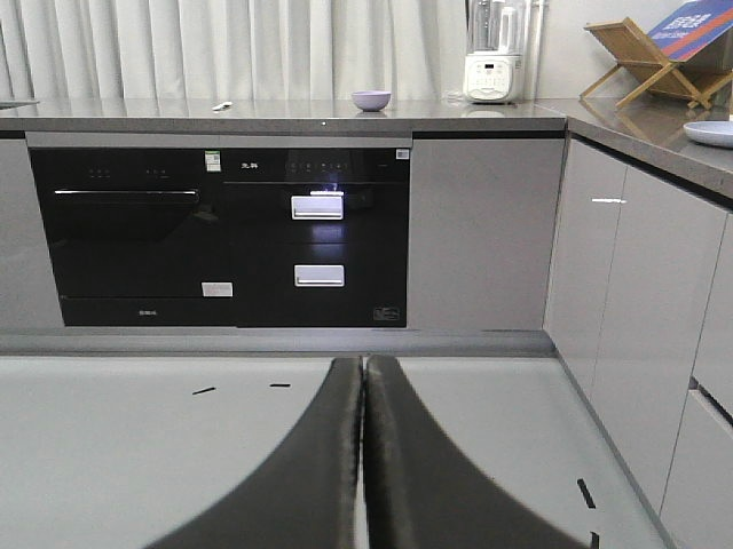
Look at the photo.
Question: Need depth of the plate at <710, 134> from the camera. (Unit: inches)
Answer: about 44.6 inches

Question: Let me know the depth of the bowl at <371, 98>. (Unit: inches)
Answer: about 70.7 inches

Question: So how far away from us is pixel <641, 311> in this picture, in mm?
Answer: about 1217 millimetres

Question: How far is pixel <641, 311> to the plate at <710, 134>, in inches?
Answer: about 15.1 inches

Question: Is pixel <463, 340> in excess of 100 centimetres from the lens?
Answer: yes

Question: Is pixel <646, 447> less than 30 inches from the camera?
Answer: no

